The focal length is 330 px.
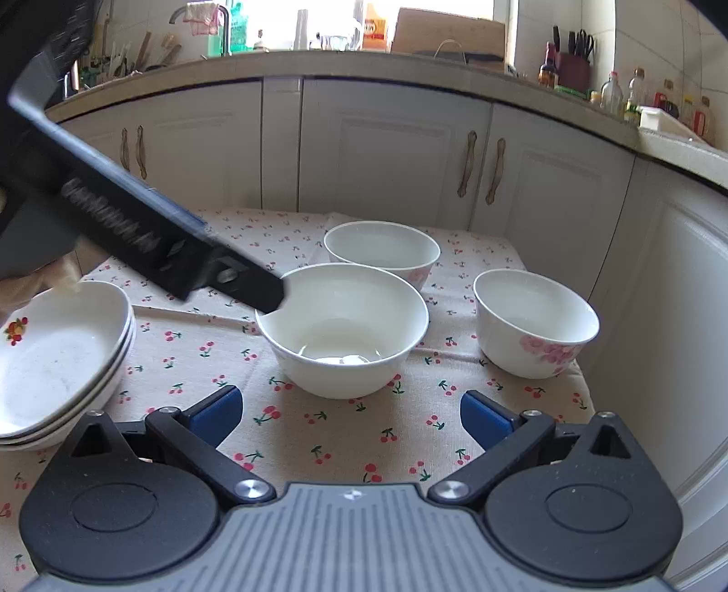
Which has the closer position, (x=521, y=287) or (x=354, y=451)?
(x=354, y=451)

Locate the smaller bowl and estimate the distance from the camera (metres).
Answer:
(537, 323), 0.283 metres

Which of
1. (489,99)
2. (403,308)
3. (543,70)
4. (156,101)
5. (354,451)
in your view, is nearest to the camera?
(354,451)

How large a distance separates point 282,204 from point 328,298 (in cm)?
53.8

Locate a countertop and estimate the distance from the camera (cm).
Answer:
(364,63), 49.6 cm

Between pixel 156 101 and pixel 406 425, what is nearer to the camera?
pixel 406 425

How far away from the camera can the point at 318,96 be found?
583mm

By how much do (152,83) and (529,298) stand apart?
0.835 metres

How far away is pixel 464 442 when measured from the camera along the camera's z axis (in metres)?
0.198

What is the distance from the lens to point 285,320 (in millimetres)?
245

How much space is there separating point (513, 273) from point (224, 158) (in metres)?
0.669

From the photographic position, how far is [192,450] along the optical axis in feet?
0.228

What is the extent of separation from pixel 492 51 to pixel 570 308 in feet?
3.220

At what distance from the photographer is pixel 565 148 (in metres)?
0.553

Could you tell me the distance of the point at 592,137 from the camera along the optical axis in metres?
0.521

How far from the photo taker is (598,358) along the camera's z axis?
2.215ft

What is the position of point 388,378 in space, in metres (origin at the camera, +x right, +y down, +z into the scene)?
(0.022, 0.041, 0.209)

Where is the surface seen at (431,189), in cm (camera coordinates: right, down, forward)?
(16.6, -25.8, 66.8)

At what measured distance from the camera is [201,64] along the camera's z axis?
0.511 metres
